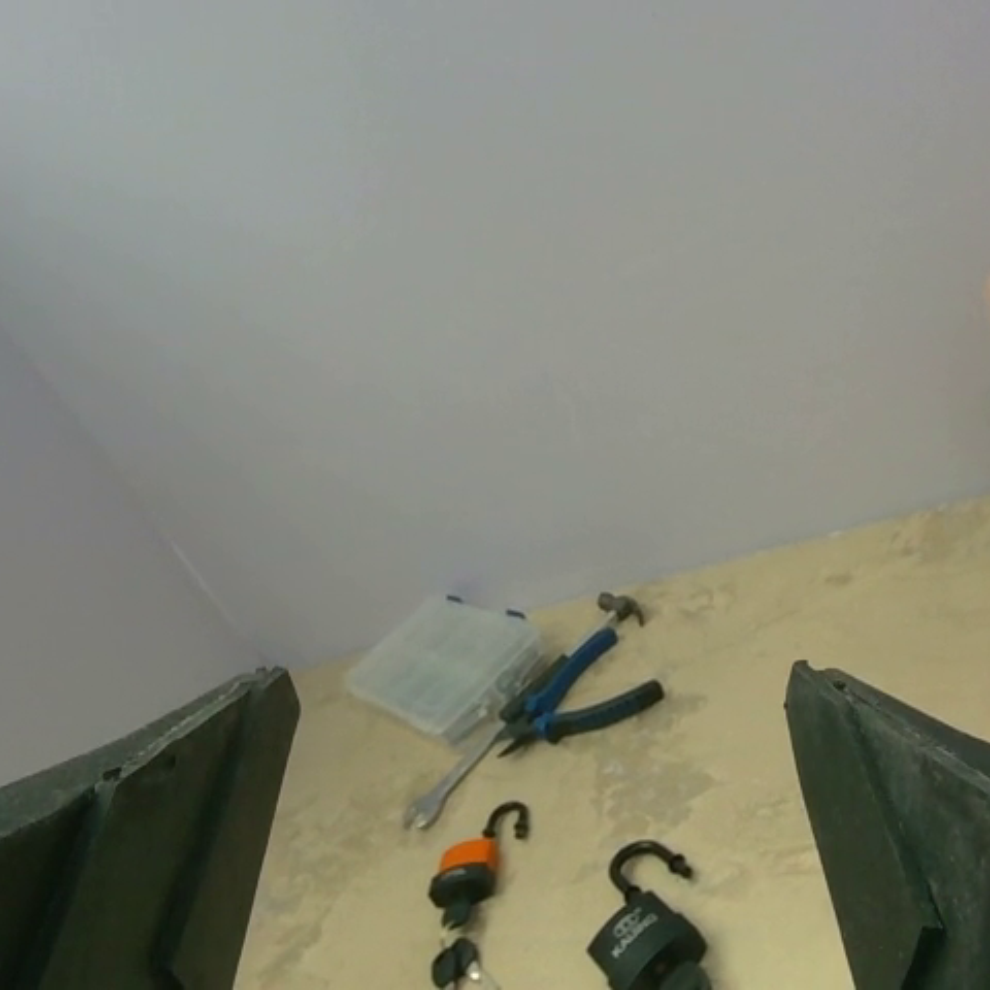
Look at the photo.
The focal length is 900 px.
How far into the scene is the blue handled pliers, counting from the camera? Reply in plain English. Looking through the camera, the blue handled pliers is about 759 millimeters away.
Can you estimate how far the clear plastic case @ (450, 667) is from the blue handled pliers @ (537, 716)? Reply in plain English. distance from the blue handled pliers @ (537, 716) to the clear plastic case @ (450, 667) is roughly 124 millimeters
